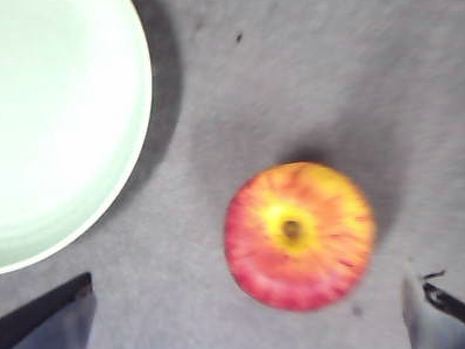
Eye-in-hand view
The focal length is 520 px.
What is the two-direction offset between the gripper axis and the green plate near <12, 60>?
Move 14.1 centimetres to the left and 2.9 centimetres up.
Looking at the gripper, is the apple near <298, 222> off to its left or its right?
Right, that's it.
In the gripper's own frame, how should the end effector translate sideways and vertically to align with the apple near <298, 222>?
To center the apple near <298, 222> on the tool axis, the gripper moves 2.1 centimetres to the right and 2.7 centimetres down.
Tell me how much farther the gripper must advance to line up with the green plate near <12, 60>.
20.2 centimetres.
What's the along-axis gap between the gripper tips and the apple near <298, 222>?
9.7 centimetres more.
